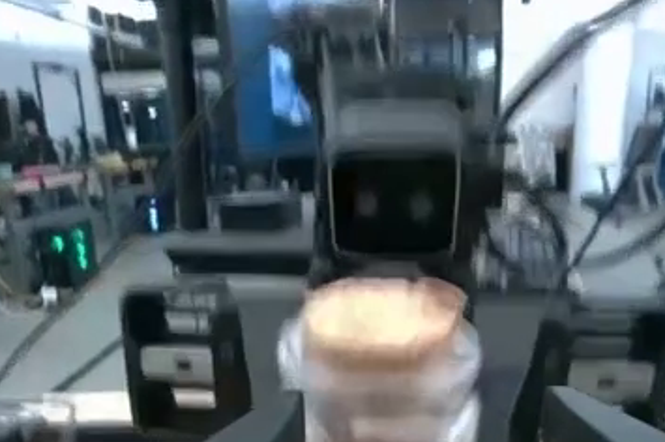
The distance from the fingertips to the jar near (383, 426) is 0.008 meters.
